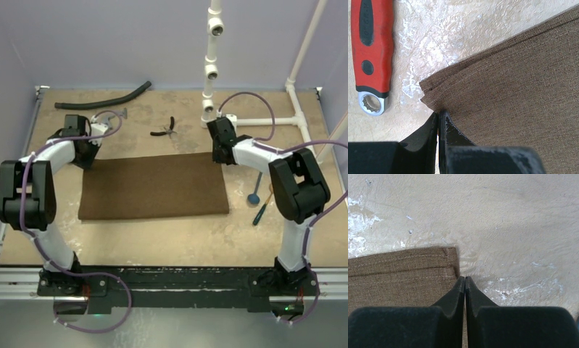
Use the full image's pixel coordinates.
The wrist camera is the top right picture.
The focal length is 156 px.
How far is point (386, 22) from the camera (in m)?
0.126
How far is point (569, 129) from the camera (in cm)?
14.4
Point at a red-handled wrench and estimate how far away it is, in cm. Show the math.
Pixel: (371, 47)
Edges: (352, 58), (392, 58)
Size in pixels = 392 - 352 = 40 px
Actual size: about 3.5 cm
Distance from the camera = focal length * actual size / size in pixels = 156 * 3.5 / 40 = 13.7 cm
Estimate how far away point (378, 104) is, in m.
0.172
